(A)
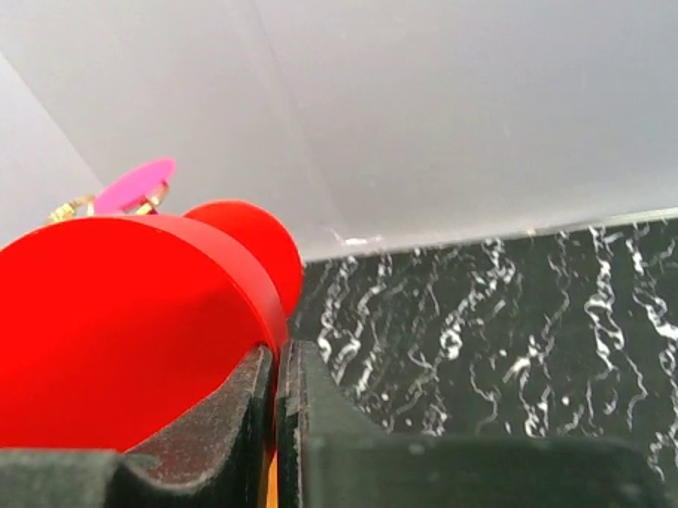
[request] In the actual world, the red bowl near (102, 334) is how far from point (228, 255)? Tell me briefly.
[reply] A straight line from the red bowl near (102, 334) to point (228, 255) would be 34 mm long.
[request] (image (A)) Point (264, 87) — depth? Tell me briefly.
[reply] From the lens, point (264, 87) is about 783 mm away.
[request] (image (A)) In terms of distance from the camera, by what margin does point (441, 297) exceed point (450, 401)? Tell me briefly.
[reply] The depth gap between point (450, 401) and the farther point (441, 297) is 130 mm.
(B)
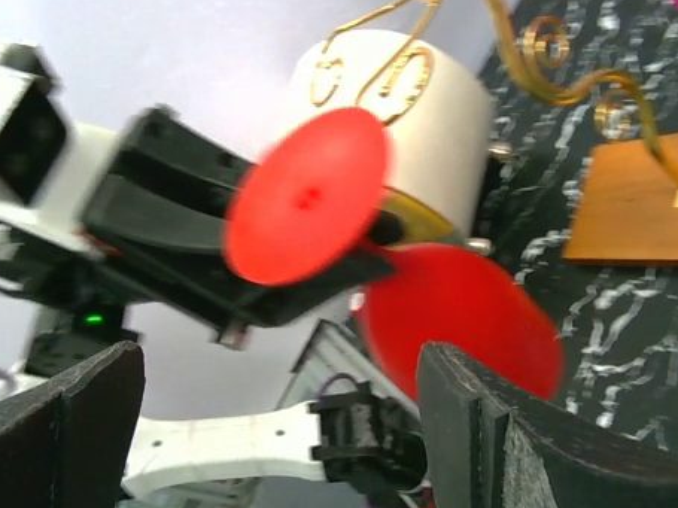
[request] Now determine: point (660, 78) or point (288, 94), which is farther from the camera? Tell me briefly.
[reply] Of point (660, 78) and point (288, 94), the more remote from the camera is point (288, 94).
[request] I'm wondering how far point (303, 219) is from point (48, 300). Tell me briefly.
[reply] Point (48, 300) and point (303, 219) are 199 mm apart.
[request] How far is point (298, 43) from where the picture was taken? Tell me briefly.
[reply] Point (298, 43) has a depth from the camera of 746 mm.
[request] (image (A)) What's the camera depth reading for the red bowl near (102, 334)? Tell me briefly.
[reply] The estimated depth of the red bowl near (102, 334) from the camera is 129 mm.
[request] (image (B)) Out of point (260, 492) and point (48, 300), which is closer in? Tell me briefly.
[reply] Of point (260, 492) and point (48, 300), the lower depth value goes to point (48, 300).
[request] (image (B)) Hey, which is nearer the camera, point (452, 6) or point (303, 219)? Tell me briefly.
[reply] Of point (303, 219) and point (452, 6), the one nearer the lens is point (303, 219).
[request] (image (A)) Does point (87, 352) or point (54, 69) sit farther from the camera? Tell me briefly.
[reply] Measured from the camera, the farther of point (87, 352) and point (54, 69) is point (54, 69).
